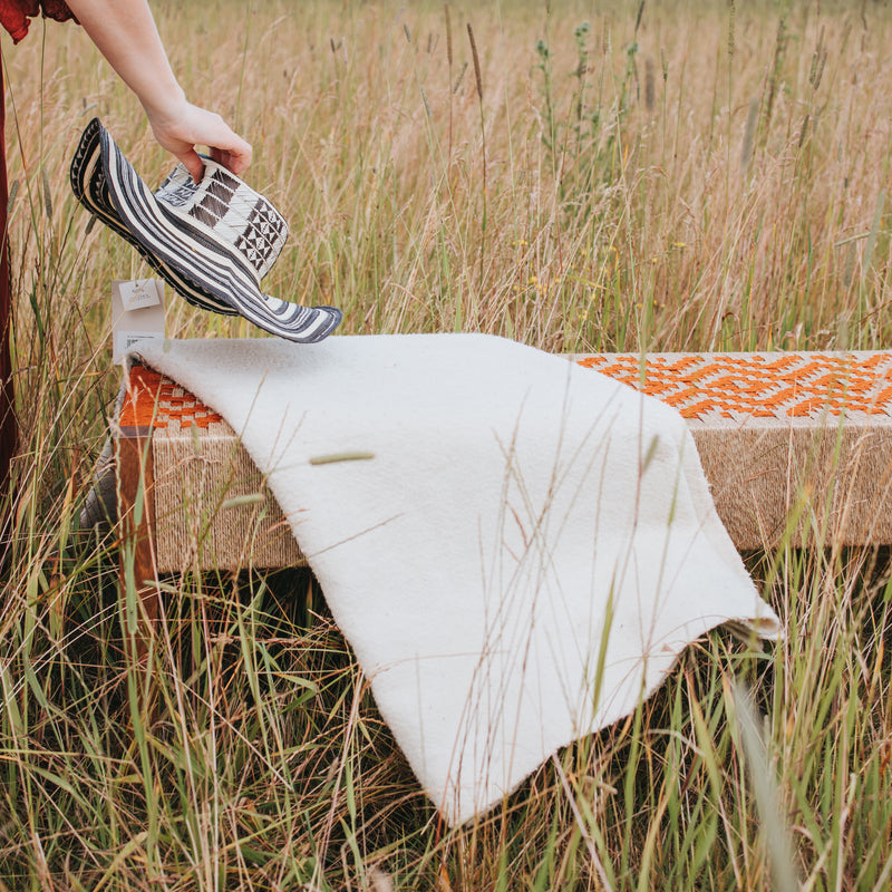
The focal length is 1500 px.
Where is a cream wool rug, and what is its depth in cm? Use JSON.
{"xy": [481, 535], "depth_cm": 178.1}
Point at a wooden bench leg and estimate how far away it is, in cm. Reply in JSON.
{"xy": [137, 532], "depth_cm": 166.2}
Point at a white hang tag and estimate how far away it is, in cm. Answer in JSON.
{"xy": [135, 313], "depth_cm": 204.9}
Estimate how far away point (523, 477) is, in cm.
180.1
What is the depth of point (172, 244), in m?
1.843
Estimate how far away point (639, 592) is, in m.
1.781
